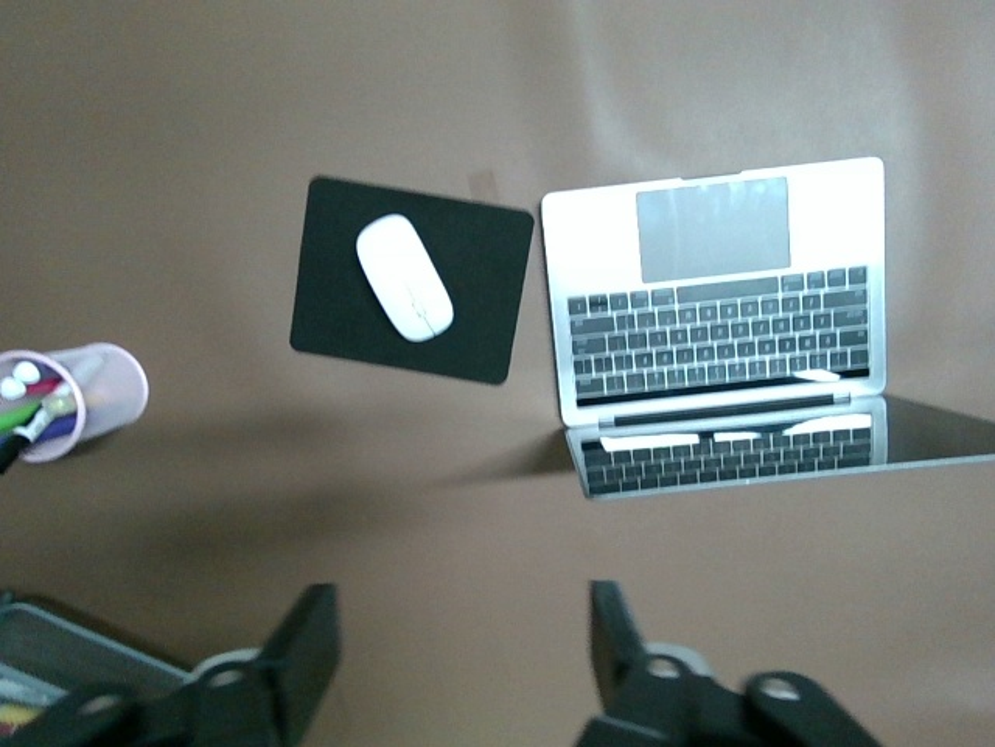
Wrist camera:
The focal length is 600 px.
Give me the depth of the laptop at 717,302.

545 mm

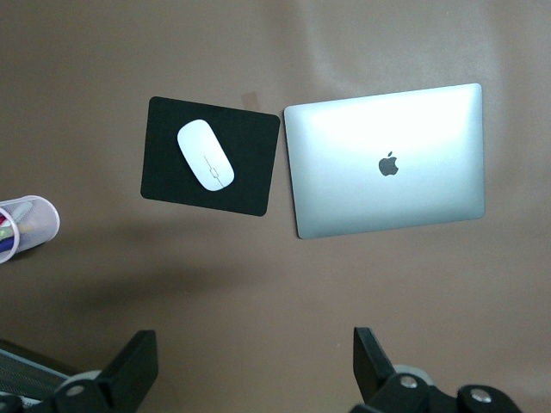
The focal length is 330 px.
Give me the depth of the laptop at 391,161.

522 mm

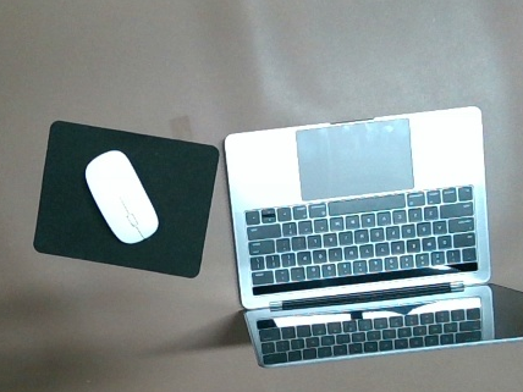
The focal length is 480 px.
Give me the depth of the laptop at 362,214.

563 mm

